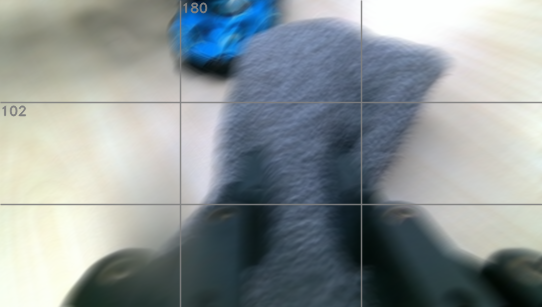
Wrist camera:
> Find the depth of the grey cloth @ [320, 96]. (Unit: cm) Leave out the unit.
9.7
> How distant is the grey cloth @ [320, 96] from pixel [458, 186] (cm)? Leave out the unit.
8.1
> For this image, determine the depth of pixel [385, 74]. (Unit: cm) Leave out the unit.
10.0
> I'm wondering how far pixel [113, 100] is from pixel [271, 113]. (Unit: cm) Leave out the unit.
14.0
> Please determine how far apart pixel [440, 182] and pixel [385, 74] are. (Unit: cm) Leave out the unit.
6.1
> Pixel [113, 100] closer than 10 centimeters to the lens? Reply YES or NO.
NO.
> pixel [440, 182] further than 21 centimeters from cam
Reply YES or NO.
NO.
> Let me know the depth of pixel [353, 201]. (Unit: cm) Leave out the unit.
7.2
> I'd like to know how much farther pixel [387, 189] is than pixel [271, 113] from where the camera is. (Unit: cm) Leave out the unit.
3.2
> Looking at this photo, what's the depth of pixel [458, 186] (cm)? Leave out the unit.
12.5
